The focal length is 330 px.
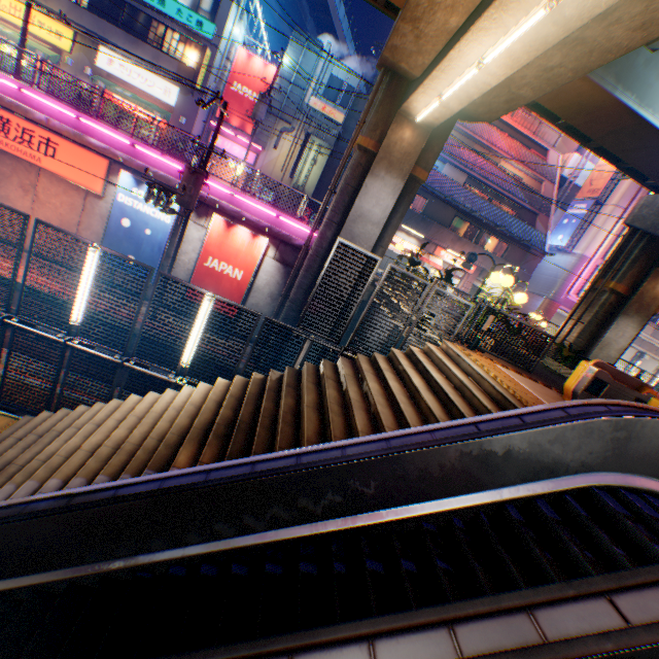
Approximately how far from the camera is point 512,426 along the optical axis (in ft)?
12.7

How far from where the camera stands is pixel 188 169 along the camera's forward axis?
1287 centimetres

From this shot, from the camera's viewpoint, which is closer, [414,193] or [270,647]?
[270,647]

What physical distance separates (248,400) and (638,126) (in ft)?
43.8

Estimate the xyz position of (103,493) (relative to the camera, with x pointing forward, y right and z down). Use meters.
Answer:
(4.00, -2.74, 1.99)

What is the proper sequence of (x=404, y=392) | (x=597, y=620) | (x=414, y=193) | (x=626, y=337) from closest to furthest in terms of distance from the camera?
(x=597, y=620)
(x=404, y=392)
(x=414, y=193)
(x=626, y=337)

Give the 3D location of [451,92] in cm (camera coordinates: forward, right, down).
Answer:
(948, 351, -683)

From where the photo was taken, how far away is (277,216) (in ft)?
53.8

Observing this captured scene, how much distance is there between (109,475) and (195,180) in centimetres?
1134

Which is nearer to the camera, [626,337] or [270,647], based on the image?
[270,647]

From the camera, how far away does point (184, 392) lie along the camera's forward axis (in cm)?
783

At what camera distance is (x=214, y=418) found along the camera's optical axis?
6.67 metres

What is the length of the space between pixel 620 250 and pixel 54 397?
23507 mm

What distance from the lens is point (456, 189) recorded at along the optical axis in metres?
26.3

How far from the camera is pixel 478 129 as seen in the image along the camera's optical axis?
1121 inches

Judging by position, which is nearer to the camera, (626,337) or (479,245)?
(626,337)

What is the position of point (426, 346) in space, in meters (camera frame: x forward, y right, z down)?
(8.09, 2.39, 0.42)

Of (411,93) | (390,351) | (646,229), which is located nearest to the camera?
(390,351)

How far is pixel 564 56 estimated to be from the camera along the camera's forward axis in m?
7.45

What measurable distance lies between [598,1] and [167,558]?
10360 mm

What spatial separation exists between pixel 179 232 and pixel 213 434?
1313 cm

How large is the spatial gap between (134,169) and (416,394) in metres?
16.1

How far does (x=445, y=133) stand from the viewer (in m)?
13.3
